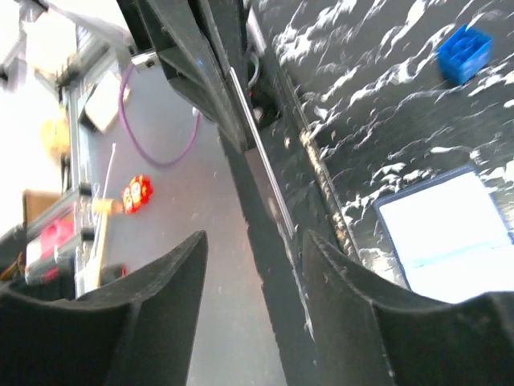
Is the small blue brick left or right of the gripper, and by how much? No need to be exact. Answer in a sentence.
Relative to the jaws, the side-to-side position of the small blue brick is 20 cm right.

Report the distance the small blue brick lies ahead of the fingertips along the gripper's heading. No need to be exact. Answer in a sentence.
Counting only the direction the gripper points, the small blue brick is ahead of the jaw tips by 22 cm.

